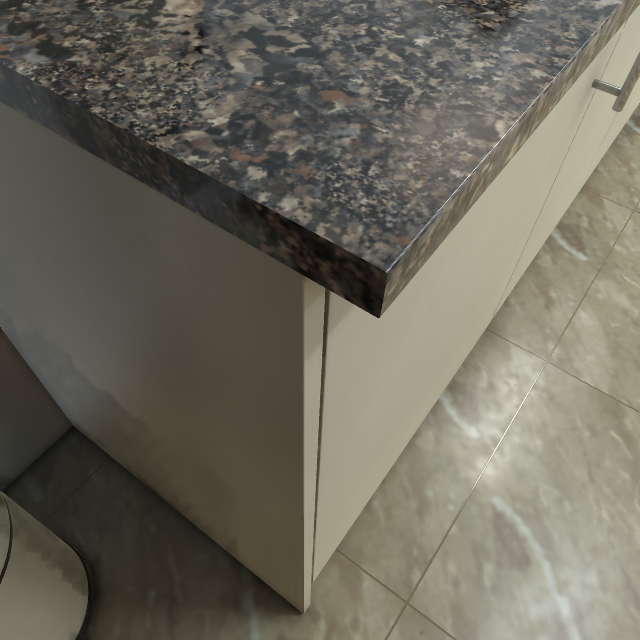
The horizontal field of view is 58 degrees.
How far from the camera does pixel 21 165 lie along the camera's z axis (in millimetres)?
372

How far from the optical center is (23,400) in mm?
1004

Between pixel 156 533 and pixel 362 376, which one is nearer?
pixel 362 376

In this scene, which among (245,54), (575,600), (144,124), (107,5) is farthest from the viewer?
(575,600)

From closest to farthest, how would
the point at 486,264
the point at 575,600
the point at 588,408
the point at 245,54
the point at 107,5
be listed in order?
the point at 245,54, the point at 107,5, the point at 486,264, the point at 575,600, the point at 588,408

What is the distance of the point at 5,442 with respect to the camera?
40.14 inches

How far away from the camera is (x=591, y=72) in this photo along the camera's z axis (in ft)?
2.090

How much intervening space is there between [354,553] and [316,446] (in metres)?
0.674

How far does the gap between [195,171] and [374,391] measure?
0.314 meters

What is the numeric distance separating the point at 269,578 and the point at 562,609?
1.653 ft

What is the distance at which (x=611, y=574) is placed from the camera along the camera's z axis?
1016 millimetres

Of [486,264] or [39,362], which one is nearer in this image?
[486,264]

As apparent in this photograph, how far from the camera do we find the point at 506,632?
0.958 metres

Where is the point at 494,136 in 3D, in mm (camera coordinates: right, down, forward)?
(81, -85, 267)

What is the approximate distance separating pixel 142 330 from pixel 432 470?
2.659 feet

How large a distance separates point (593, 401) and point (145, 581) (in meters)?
0.951

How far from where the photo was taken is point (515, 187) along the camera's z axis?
0.600m

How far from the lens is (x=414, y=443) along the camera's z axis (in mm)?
1153

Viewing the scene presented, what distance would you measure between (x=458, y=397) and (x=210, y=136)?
1.043 m

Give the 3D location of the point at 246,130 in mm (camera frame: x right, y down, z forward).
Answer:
(-34, -88, 266)

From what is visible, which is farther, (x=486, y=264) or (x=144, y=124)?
(x=486, y=264)

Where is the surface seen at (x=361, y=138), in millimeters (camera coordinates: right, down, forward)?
(19, -83, 264)

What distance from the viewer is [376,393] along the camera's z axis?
20.90 inches
